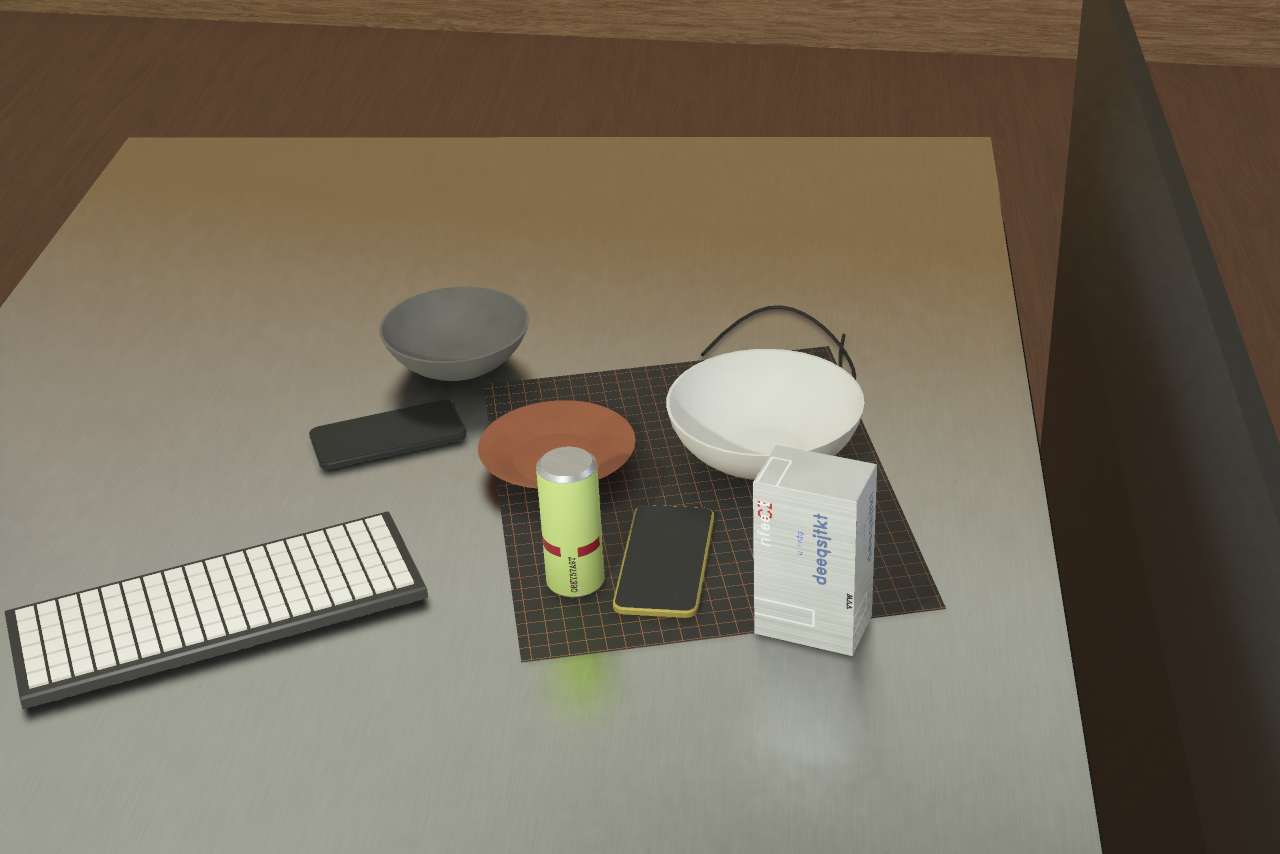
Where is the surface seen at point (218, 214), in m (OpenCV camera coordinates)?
(-0.533, -0.269, 2.330)

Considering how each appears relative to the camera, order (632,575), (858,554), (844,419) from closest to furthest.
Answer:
(858,554) → (632,575) → (844,419)

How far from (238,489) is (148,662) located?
27.5 cm

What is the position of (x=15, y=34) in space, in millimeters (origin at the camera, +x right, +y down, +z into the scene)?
(-1660, -1043, 4897)

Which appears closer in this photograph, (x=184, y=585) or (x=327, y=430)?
(x=184, y=585)

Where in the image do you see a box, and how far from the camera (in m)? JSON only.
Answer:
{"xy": [814, 548], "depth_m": 1.527}

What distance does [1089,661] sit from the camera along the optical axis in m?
2.179

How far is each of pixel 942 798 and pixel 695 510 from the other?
1.372ft

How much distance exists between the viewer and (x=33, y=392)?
199.1cm

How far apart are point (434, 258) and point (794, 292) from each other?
1.437ft

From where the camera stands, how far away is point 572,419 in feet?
6.163

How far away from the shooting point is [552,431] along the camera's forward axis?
6.147 feet

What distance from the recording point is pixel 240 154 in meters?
2.477

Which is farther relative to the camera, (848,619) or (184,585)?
(184,585)

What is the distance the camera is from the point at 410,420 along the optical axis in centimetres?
189.8

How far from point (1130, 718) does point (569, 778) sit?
69.9 centimetres

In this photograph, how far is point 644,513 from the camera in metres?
1.745

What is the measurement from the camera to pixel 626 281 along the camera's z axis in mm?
2140
